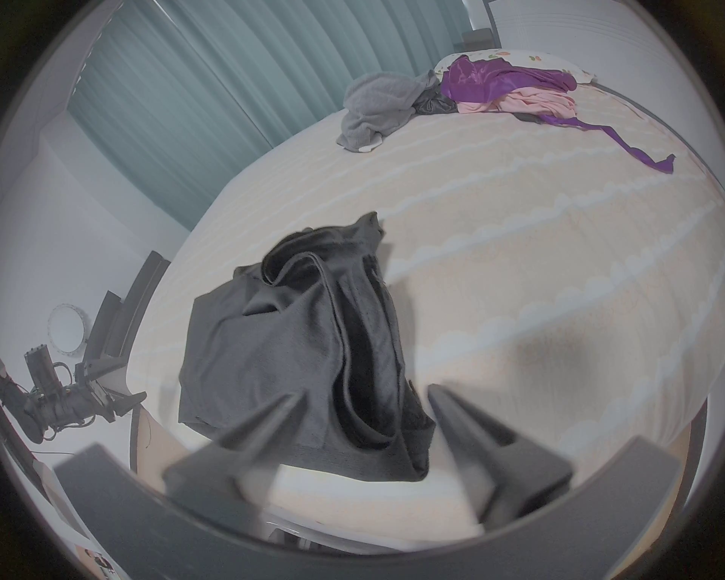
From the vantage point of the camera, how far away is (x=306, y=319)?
6.44 inches

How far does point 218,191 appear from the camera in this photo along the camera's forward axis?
5.030 feet

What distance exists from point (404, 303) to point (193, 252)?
2.495 feet

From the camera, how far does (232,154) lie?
126.3 centimetres

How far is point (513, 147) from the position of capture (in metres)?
0.17

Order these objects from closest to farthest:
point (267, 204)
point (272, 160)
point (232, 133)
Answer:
1. point (267, 204)
2. point (272, 160)
3. point (232, 133)

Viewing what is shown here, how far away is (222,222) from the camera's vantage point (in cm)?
52.6

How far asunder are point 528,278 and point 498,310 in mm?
34

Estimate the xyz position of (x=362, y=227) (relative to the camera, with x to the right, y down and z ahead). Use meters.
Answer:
(0.000, -0.064, 0.193)

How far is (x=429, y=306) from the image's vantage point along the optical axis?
132mm

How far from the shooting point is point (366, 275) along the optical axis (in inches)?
6.61

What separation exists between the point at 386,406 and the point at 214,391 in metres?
0.16

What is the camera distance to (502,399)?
0.275ft

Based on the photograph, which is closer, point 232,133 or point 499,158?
point 499,158

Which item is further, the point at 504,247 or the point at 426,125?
the point at 426,125

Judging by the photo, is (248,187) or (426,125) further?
(248,187)

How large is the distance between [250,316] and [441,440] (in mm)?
193

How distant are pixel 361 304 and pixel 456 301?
0.07m

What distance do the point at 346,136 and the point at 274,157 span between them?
2.283 ft

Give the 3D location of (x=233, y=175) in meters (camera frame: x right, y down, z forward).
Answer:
(-1.168, -1.050, 1.427)

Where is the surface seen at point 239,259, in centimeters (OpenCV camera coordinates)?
(-21.4, -5.3, 30.6)

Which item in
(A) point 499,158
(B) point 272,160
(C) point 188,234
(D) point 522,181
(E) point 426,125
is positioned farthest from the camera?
(C) point 188,234

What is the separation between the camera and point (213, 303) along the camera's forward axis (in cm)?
22.0
